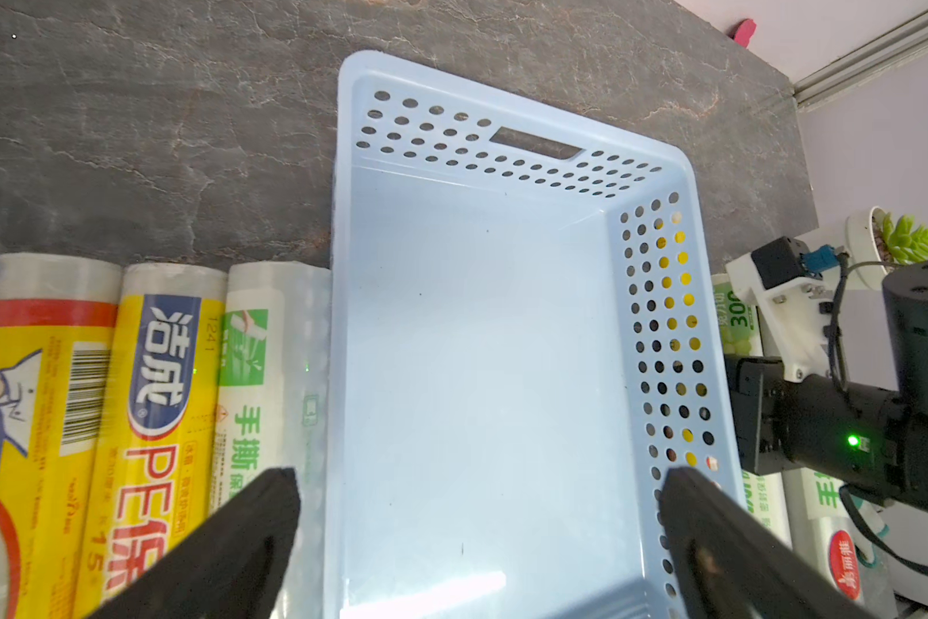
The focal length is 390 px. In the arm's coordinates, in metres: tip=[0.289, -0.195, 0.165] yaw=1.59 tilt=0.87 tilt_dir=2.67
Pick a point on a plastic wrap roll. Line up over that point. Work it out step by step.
Plastic wrap roll: at (151, 473)
Going straight down, the gripper lands at: (344, 428)
Offset right in the picture ≈ -0.080 m
Offset up in the picture ≈ -0.007 m
Picture right, in the arm's axes = (cos(yaw), sin(yaw)) = (cos(1.59), sin(1.59)) = (-0.019, 1.000)
Picture up, in the arm's axes = (-sin(yaw), cos(yaw)) = (-1.000, -0.019)
Move = offset right * picture right + offset up * picture up = -0.080 * (-0.019, 1.000) + (-0.007) * (-1.000, -0.019) = (0.009, -0.080) m
Target = tip + move = (0.289, -0.195) + (0.009, -0.080) = (0.298, -0.275) m
Distance to move = sqrt(0.009^2 + (-0.080)^2) = 0.081 m
Lined up before moving (within 0.02 m)? 0.081 >= 0.02, so no
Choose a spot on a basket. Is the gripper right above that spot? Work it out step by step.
Basket: at (526, 368)
Going straight down, the gripper lands at: (344, 428)
Offset right in the picture ≈ 0.127 m
Offset up in the picture ≈ 0.034 m
Picture right, in the arm's axes = (cos(yaw), sin(yaw)) = (cos(1.59), sin(1.59)) = (-0.019, 1.000)
Picture up, in the arm's axes = (-sin(yaw), cos(yaw)) = (-1.000, -0.019)
Move = offset right * picture right + offset up * picture up = 0.127 * (-0.019, 1.000) + 0.034 * (-1.000, -0.019) = (-0.036, 0.126) m
Target = tip + move = (0.289, -0.195) + (-0.036, 0.126) = (0.253, -0.069) m
Distance to move = sqrt((-0.036)^2 + 0.126^2) = 0.131 m
Lined up (within 0.02 m)? 0.131 >= 0.02, so no
